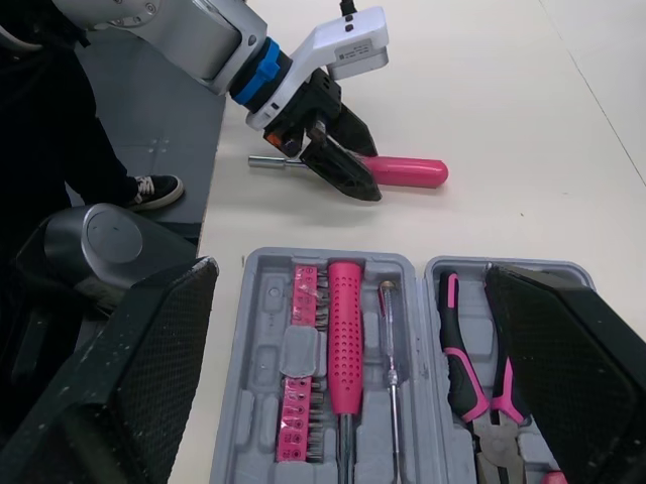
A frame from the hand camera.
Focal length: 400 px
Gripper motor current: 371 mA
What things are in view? A robot arm with a black gripper, a pink-handled tool, an open tool case with drivers, bits and pliers, and someone's shoe are in view.
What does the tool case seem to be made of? Grey molded plastic.
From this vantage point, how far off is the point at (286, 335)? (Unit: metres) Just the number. 0.251
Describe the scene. A robot arm reaches over a pale tabletop, its black gripper at a pink-handled tool lying there. Nearer the camera is an open grey case holding more tools, with dark gripper fingers at the photo's lower edges. A person's leg and shoe can be seen beside the table.
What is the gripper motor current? 371 mA.
